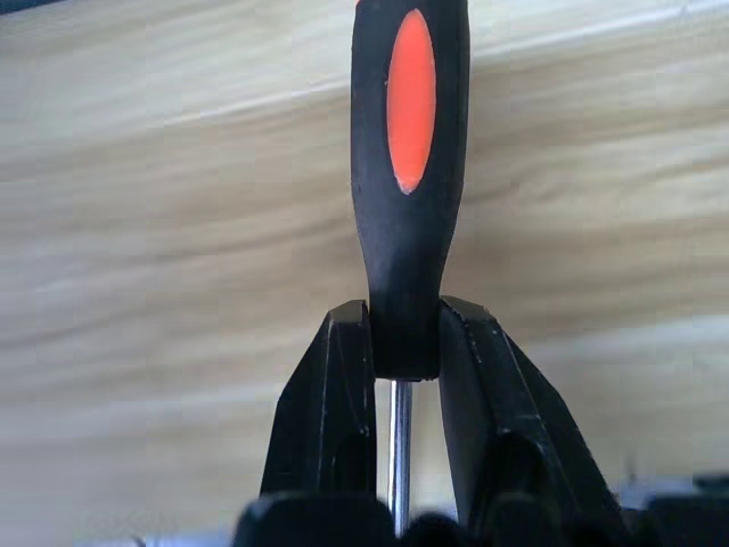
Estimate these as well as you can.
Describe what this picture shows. A black gripper holds a screwdriver with a black and orange handle above a surface with a light wood grain.
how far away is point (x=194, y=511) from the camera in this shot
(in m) 0.187 metres
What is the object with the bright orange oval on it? It is a screwdriver.
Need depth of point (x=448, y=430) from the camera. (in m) 0.088 metres
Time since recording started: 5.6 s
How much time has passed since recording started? 5.6 s have passed since recording started.
